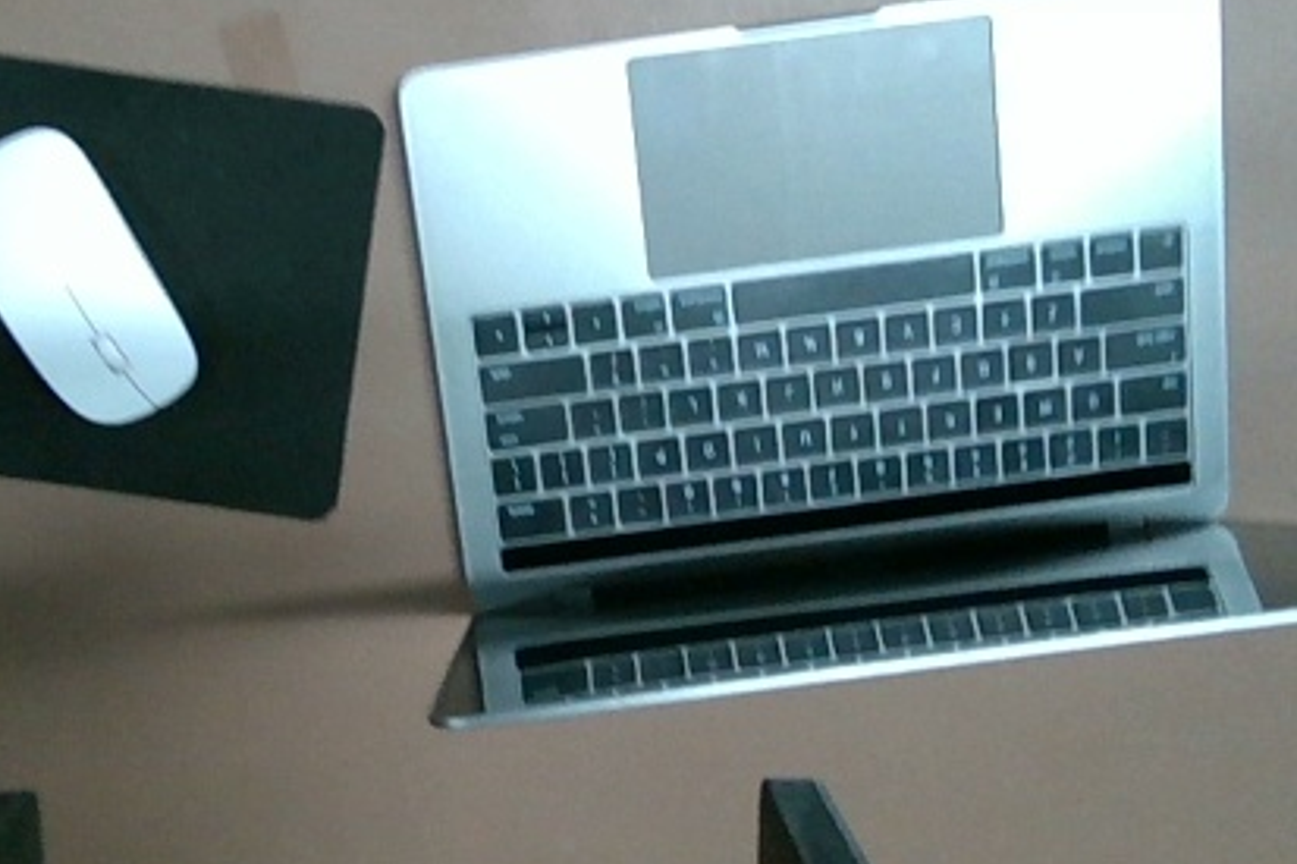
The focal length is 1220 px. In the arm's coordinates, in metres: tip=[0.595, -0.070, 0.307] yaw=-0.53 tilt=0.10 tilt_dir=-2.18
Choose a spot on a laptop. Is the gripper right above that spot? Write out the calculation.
Laptop: pixel (862, 284)
Where the gripper would land: (463, 367)
Gap right in the image ≈ 0.151 m
Gap up in the image ≈ 0.028 m
Image right, in the arm's axes = (cos(yaw), sin(yaw)) = (cos(-0.53), sin(-0.53)) = (0.863, -0.506)
Image up, in the arm's axes = (-sin(yaw), cos(yaw)) = (0.506, 0.863)
Move = gap right × image right + gap up × image up = 0.151 × (0.863, -0.506) + 0.028 × (0.506, 0.863) = (0.144, -0.052) m
Target = tip + move = (0.595, -0.070) + (0.144, -0.052) = (0.739, -0.122) m
Distance to move = √(0.144² + (-0.052)²) = 0.153 m
Lined up (within 0.02 m)? 0.153 ≥ 0.02, so no
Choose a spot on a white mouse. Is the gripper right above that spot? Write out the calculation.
White mouse: pixel (67, 274)
Where the gripper would land: (463, 367)
Gap right in the image ≈ -0.143 m
Gap up in the image ≈ 0.039 m
Image right, in the arm's axes = (cos(yaw), sin(yaw)) = (cos(-0.53), sin(-0.53)) = (0.863, -0.506)
Image up, in the arm's axes = (-sin(yaw), cos(yaw)) = (0.506, 0.863)
Move = gap right × image right + gap up × image up = -0.143 × (0.863, -0.506) + 0.039 × (0.506, 0.863) = (-0.104, 0.106) m
Target = tip + move = (0.595, -0.070) + (-0.104, 0.106) = (0.491, 0.036) m
Distance to move = √((-0.104)² + 0.106²) = 0.148 m
Lined up (within 0.02 m)? 0.148 ≥ 0.02, so no
